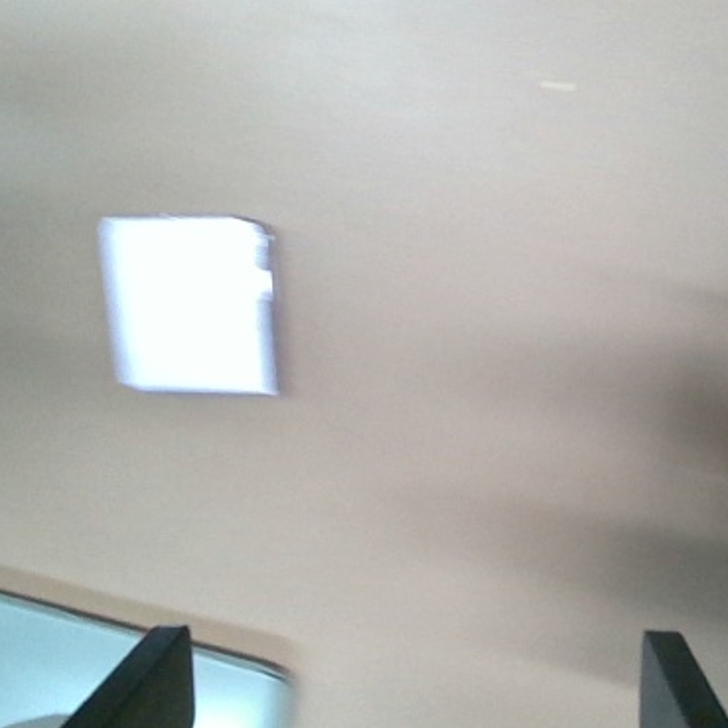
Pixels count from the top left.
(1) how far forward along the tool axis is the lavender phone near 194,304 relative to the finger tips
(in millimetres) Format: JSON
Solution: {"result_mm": 233}
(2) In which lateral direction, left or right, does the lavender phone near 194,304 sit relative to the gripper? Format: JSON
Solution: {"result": "left"}
